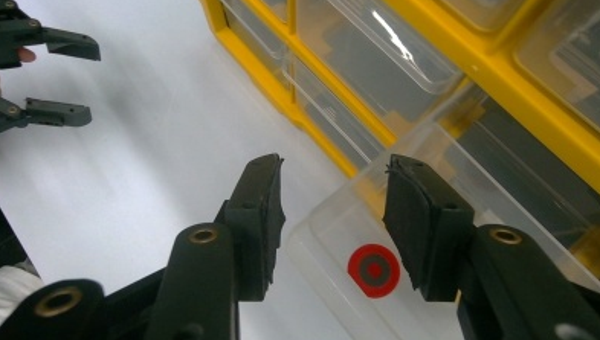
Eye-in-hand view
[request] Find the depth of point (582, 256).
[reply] Approximately 19.3 centimeters.
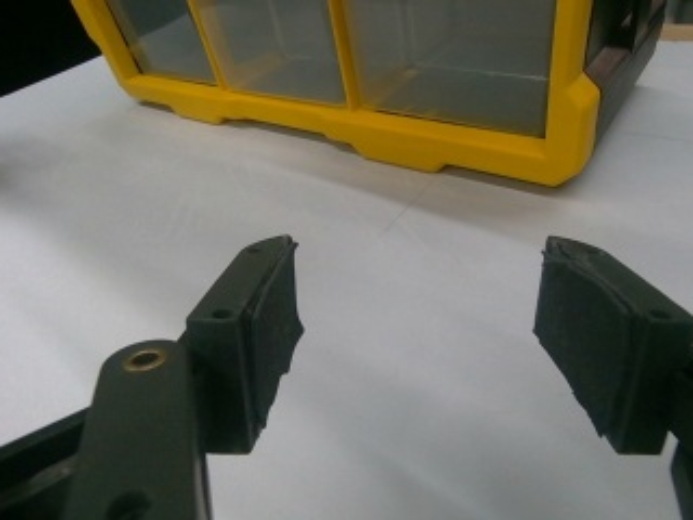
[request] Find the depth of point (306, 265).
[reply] Approximately 22.9 centimeters.
